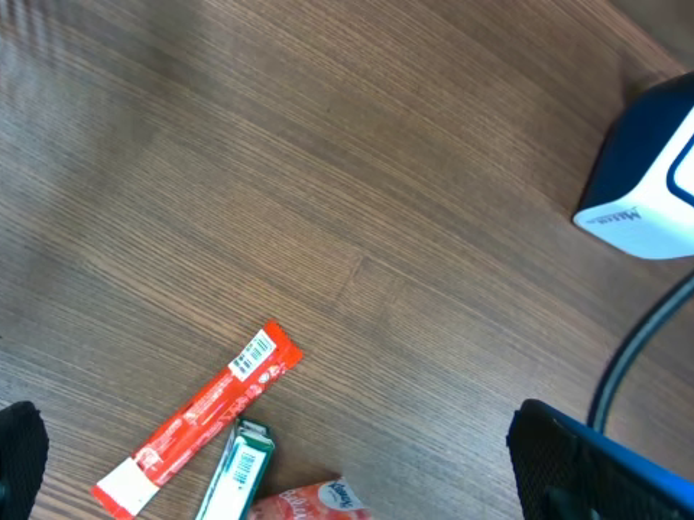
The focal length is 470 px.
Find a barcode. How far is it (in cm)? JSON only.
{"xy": [260, 345], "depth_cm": 31.1}
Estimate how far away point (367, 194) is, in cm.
33.3
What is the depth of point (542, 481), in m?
0.09
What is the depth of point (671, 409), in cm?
39.4
